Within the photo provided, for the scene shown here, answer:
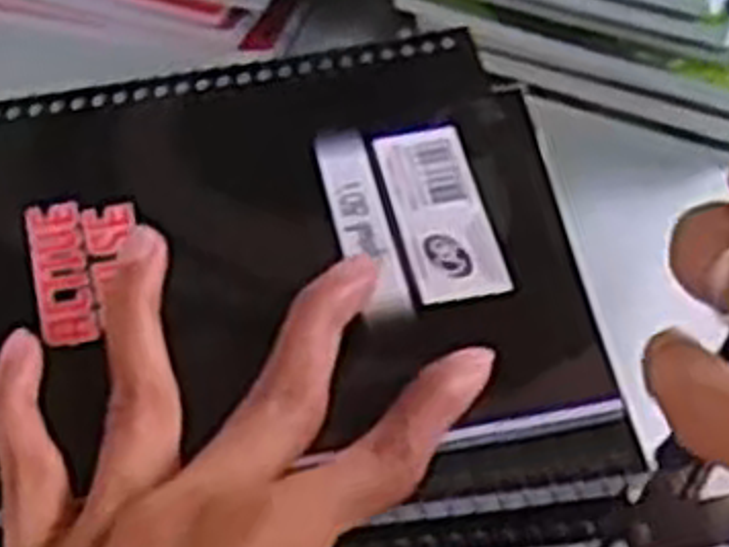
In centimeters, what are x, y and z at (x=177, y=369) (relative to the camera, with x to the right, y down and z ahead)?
(-4.5, 2.3, 34.4)

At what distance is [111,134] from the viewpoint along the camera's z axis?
0.42m

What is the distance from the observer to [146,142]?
412mm

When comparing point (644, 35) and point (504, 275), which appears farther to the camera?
point (644, 35)

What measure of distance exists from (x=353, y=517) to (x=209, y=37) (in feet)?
1.18

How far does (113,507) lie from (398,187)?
0.14 metres

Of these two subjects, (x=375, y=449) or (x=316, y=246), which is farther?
(x=316, y=246)

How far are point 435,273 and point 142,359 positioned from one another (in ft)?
0.28

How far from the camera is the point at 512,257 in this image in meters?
0.38

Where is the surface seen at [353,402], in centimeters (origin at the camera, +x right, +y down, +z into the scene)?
(-0.3, 3.3, 36.2)

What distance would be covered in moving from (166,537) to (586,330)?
0.436ft

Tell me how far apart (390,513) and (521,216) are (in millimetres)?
103

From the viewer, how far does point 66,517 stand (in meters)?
0.32

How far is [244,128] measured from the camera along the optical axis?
414mm

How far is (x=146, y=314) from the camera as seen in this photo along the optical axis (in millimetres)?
342

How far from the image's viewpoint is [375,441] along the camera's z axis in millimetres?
327

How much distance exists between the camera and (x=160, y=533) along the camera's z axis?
0.960 ft

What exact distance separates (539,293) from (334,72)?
0.10 meters

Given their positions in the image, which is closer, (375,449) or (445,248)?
(375,449)

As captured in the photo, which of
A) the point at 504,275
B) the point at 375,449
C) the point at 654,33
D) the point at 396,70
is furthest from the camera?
the point at 654,33

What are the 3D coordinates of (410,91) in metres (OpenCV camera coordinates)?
(0.014, -0.054, 0.426)

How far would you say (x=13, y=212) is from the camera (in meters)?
0.40

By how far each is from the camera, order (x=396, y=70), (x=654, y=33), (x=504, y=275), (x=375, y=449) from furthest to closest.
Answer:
1. (x=654, y=33)
2. (x=396, y=70)
3. (x=504, y=275)
4. (x=375, y=449)
